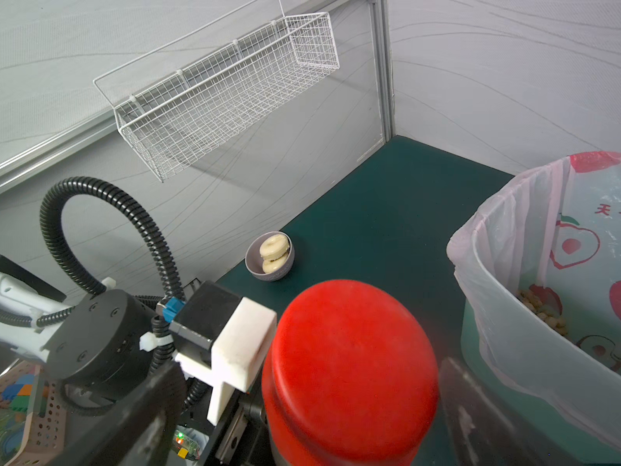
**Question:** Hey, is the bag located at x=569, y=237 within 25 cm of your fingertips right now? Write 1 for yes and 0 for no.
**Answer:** 0

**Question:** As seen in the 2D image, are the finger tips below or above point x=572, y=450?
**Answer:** above

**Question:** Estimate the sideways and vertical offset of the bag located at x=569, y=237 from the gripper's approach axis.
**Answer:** 31.2 cm to the right / 6.3 cm down

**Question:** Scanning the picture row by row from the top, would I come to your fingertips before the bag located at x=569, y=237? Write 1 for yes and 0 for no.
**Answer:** 0

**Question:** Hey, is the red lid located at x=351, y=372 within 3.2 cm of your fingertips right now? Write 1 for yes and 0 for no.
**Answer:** 1

